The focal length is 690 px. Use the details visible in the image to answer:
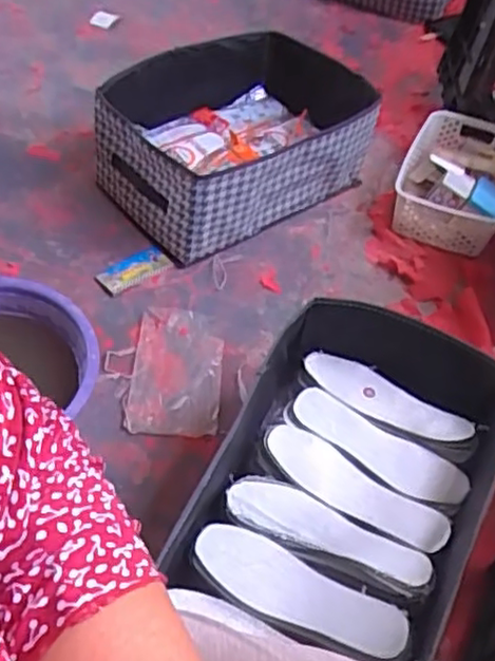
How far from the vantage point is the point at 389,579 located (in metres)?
0.729

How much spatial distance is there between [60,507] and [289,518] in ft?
1.655

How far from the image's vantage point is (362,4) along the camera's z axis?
1.753 m

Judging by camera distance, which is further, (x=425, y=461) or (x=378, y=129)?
(x=378, y=129)

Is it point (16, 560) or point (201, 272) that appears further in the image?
point (201, 272)

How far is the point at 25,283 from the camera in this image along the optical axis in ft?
3.146

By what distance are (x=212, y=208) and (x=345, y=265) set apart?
273 millimetres

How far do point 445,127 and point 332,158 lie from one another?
0.295m

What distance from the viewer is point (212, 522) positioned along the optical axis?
2.414ft

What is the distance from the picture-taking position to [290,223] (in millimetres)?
1253

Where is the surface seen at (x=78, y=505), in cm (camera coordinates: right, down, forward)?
(-7.4, 7.7, 30.0)

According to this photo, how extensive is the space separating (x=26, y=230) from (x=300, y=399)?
0.622 m

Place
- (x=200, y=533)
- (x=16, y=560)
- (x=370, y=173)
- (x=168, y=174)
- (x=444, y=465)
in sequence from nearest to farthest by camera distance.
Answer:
(x=16, y=560), (x=200, y=533), (x=444, y=465), (x=168, y=174), (x=370, y=173)

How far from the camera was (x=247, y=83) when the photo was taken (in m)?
1.328

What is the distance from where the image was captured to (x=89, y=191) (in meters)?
1.284

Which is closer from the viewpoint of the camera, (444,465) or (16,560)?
(16,560)

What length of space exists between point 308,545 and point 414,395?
267mm

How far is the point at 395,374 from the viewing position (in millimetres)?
920

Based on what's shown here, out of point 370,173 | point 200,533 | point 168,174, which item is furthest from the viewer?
point 370,173

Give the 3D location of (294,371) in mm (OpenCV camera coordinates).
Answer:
(64, 55, 947)

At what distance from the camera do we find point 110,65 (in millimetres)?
1694

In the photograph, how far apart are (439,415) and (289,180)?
46.8cm

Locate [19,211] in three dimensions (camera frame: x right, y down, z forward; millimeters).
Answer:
(-412, -214, 1230)
